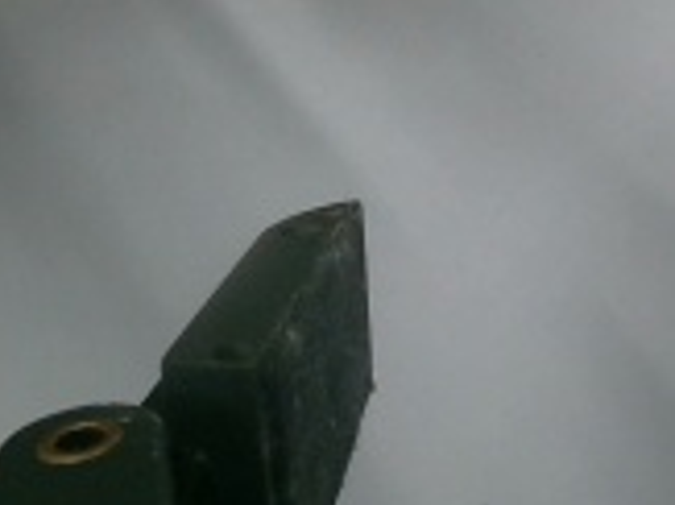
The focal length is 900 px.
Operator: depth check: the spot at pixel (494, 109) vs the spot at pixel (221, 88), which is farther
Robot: The spot at pixel (221, 88)
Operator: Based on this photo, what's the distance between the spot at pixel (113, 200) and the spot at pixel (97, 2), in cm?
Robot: 7.2 centimeters
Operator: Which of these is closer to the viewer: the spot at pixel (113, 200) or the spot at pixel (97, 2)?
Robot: The spot at pixel (113, 200)
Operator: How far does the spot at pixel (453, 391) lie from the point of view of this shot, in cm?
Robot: 17.2 centimeters
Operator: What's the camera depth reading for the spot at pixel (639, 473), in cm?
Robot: 15.0 centimeters
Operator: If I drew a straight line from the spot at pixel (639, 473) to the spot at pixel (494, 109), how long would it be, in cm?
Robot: 8.8 centimeters
